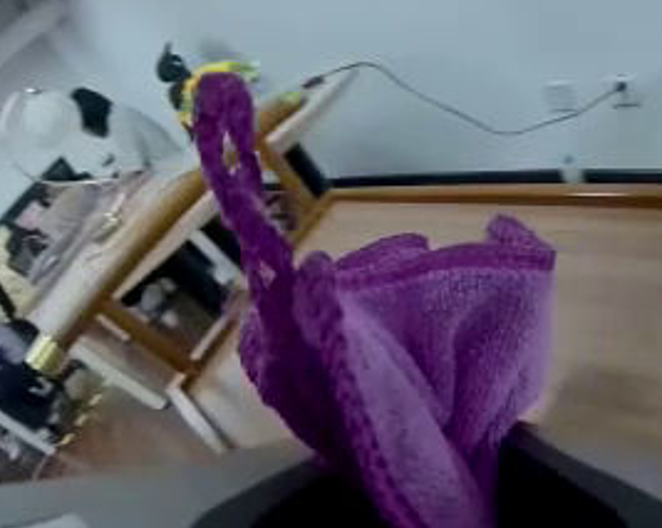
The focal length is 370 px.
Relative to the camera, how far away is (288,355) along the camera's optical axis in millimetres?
79

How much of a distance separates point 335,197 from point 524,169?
100.1cm

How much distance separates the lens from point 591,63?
0.717 metres

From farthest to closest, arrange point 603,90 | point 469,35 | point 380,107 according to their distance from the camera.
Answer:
1. point 380,107
2. point 469,35
3. point 603,90

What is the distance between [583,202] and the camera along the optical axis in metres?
0.221

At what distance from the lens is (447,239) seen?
294mm

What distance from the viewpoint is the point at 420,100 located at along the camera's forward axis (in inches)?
49.80

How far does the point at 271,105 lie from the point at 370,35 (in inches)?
39.64

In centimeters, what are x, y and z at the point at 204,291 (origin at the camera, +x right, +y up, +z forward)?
(-28.4, -6.1, 87.3)

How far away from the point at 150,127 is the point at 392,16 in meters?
1.501

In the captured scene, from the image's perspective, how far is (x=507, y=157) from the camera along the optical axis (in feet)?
3.865

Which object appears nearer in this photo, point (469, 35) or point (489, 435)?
point (489, 435)

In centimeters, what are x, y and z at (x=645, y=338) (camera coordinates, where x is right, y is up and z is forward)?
(15.7, -4.3, 14.4)

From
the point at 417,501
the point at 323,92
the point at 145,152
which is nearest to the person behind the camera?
the point at 417,501

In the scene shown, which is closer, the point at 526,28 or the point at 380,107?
the point at 526,28

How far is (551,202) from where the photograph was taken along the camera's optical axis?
241 mm

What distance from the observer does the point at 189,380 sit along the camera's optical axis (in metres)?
0.379

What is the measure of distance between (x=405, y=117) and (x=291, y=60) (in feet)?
2.064

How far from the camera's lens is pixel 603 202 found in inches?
8.19

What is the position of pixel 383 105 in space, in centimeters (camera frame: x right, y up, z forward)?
(18.4, 63.6, 142.2)

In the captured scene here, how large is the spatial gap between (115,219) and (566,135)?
1.266m

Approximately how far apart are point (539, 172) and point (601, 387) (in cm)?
119.2

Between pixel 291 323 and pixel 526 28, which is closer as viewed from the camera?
pixel 291 323
